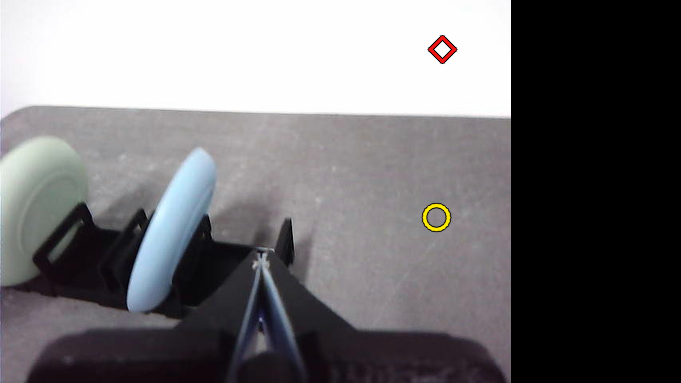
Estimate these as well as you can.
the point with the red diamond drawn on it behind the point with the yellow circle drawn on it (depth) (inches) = 5
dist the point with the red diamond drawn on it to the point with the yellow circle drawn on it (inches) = 13
